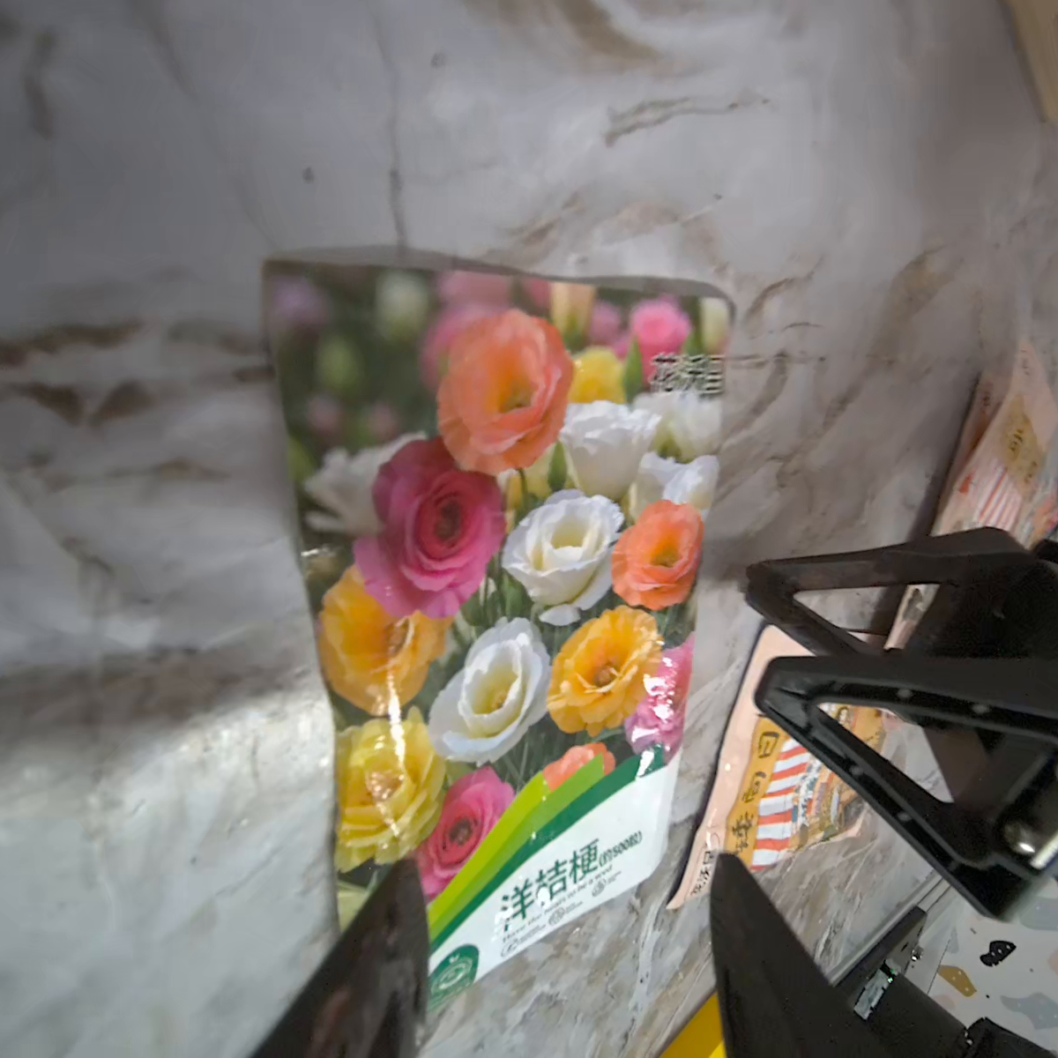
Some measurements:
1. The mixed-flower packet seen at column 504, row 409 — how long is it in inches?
It measures roughly 6.8 inches.
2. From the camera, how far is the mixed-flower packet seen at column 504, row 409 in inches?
Its depth is about 4.8 inches.
